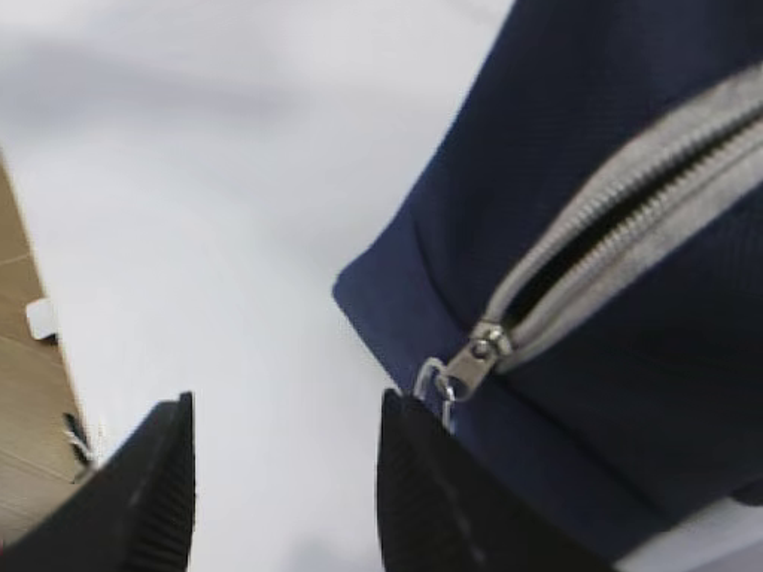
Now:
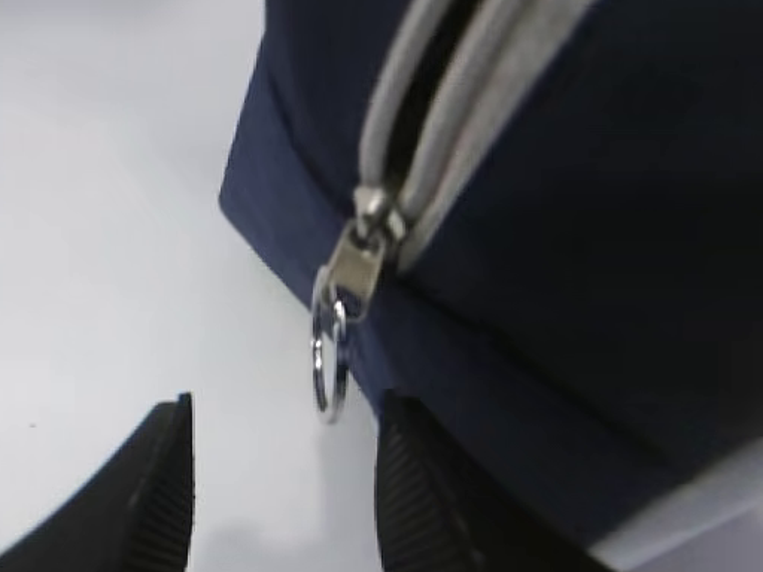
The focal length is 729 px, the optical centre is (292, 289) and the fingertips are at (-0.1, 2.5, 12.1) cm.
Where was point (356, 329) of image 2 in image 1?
[458, 406]
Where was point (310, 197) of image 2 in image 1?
[437, 316]
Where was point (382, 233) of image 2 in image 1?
[494, 350]
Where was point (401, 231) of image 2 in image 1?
[508, 351]
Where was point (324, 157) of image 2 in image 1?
[456, 293]
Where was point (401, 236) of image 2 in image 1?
[507, 353]
